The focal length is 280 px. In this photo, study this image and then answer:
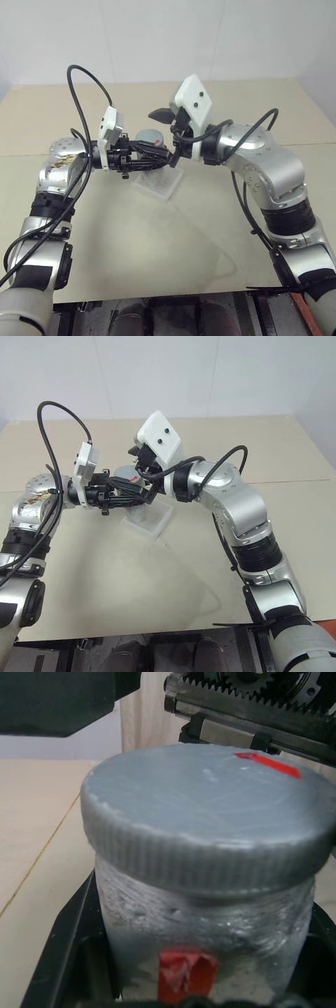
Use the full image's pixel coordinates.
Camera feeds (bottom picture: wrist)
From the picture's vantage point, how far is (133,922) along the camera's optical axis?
55mm

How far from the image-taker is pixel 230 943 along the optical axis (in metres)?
0.055

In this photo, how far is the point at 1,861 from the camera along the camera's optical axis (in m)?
0.335

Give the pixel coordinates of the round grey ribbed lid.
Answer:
(210, 829)

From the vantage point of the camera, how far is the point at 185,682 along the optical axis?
0.100 m

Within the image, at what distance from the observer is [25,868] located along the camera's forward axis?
1.071 feet

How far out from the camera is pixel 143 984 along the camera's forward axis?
0.061m

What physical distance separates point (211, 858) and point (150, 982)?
3.3cm

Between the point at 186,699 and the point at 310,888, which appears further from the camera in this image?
the point at 186,699

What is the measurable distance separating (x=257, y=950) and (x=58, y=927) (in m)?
0.043

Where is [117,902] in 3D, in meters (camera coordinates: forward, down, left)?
(0.056, 0.013, 0.010)

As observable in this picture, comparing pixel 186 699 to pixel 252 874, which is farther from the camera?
pixel 186 699

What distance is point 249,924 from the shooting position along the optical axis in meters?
0.054

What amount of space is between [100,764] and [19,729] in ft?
0.064

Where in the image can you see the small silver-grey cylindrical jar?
(207,953)

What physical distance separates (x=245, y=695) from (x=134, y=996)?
0.320ft

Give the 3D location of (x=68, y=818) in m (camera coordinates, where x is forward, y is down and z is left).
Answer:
(0.426, -0.034, 0.155)

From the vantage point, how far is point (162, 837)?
0.050m

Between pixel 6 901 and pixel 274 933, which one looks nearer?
pixel 274 933
